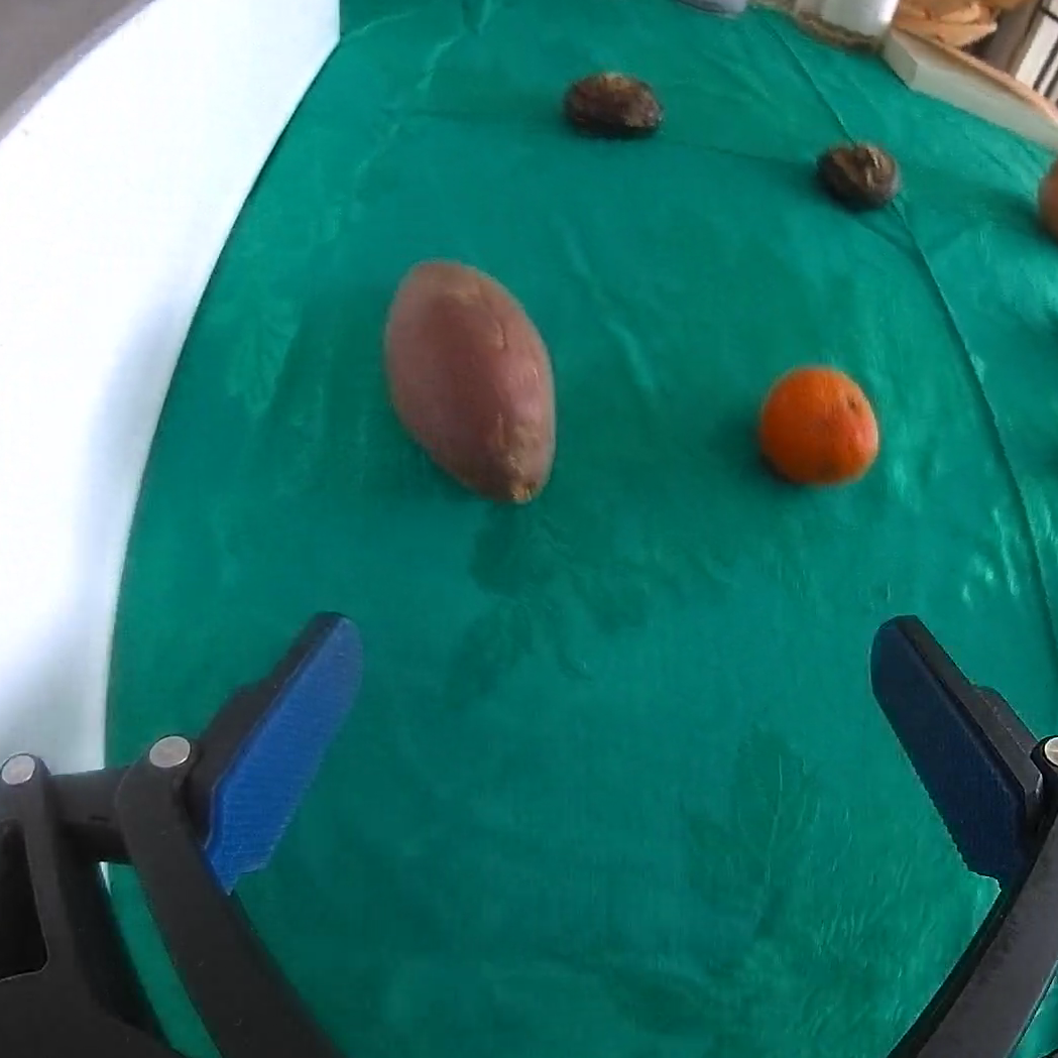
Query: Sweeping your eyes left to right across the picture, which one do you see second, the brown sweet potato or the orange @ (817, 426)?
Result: the orange
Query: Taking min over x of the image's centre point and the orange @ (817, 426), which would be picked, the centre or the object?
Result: the centre
